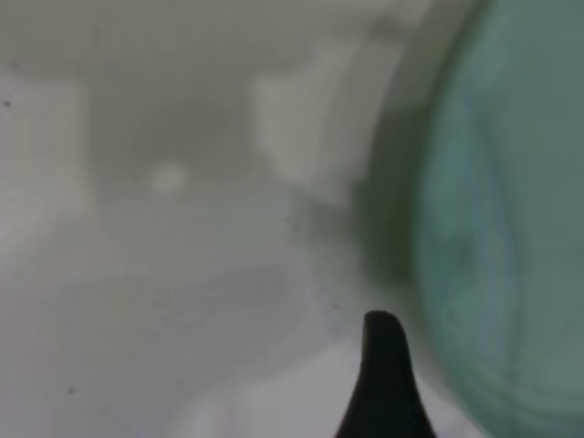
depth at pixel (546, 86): 7 in
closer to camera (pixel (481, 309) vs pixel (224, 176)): pixel (224, 176)
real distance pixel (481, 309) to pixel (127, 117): 5 in
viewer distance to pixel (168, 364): 7 in
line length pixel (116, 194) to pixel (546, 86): 5 in
